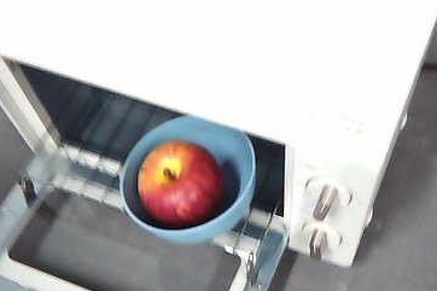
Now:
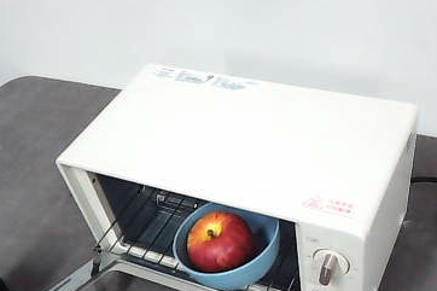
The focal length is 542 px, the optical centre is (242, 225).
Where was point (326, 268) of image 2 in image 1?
[324, 204]
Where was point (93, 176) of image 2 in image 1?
[14, 66]
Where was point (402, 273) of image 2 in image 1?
[397, 185]
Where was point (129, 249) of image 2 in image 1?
[69, 154]
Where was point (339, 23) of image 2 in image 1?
out of view
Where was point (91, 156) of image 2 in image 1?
[4, 36]
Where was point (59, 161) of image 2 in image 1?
out of view
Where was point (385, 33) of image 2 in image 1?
out of view
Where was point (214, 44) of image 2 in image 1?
out of view
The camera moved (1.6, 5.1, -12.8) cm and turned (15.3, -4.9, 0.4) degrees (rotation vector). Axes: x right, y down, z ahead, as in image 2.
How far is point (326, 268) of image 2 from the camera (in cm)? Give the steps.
Same point in image 1: (324, 204)
Lens distortion: small
Corrected for the turn = (324, 204) rotated by (-15.3, 4.9, -0.4) degrees = (376, 351)
Shift in y = 351 - 268 = 83 px
Pixels from centre = 351 - 225 = 126 px
Depth = (focal length * move down - pixels from centre * move ahead) / shift = (542 * 5.1 - 126 * (-12.8)) / 83 = (2764.2 - (-1612.8)) / 83 = 4377 / 83 = 52.7 cm
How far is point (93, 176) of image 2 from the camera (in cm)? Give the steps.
Same point in image 1: (14, 66)
Lens distortion: small
Corrected for the turn = (14, 66) rotated by (-15.3, 4.9, -0.4) degrees = (74, 219)
Shift in y = 219 - 176 = 43 px
Pixels from centre = 219 - 225 = -6 px
Depth = (focal length * move down - pixels from centre * move ahead) / shift = (542 * 5.1 - (-6) * (-12.8)) / 43 = (2764.2 - 76.8) / 43 = 2687.4 / 43 = 62.5 cm
